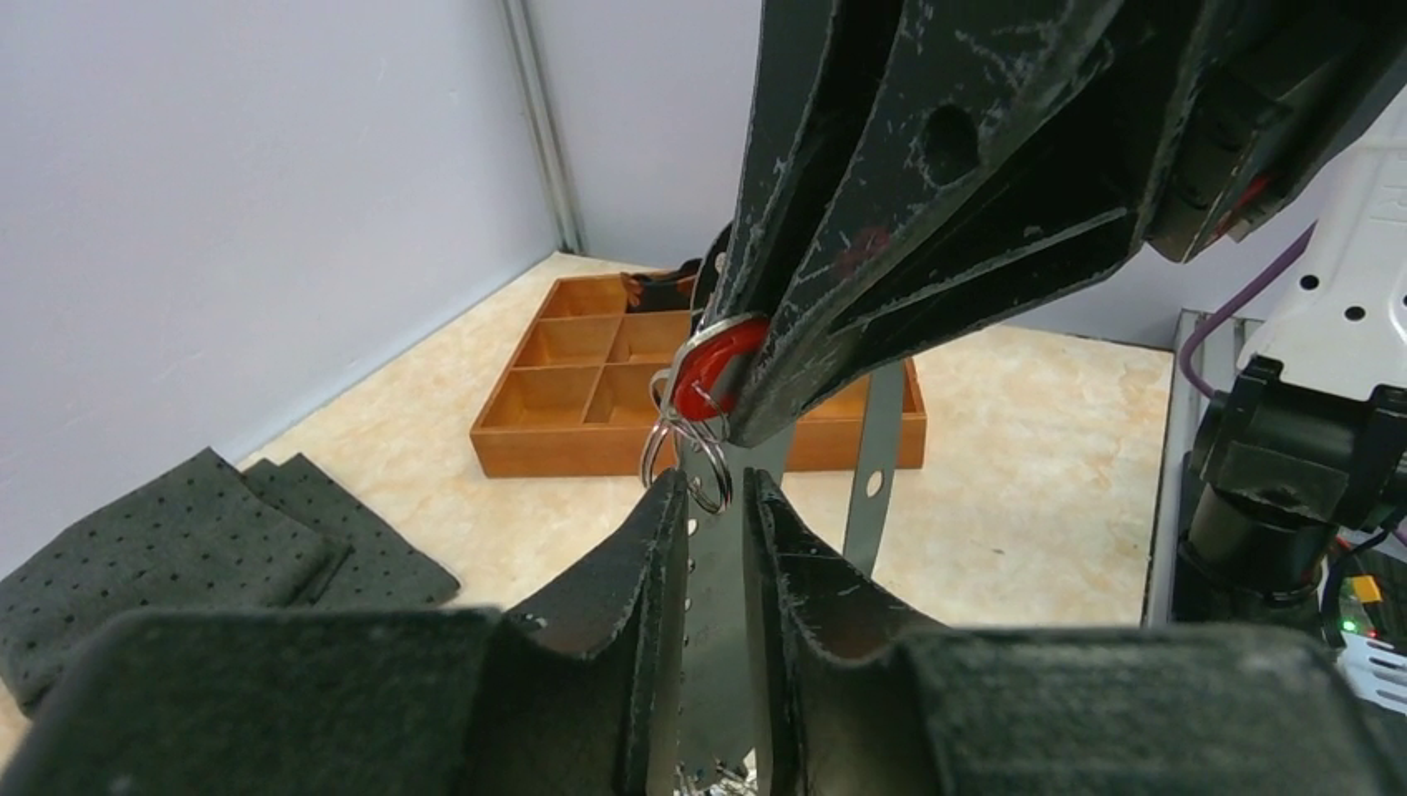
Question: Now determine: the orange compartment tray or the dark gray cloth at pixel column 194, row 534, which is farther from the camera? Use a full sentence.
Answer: Looking at the orange compartment tray and the dark gray cloth at pixel column 194, row 534, the one further back is the orange compartment tray.

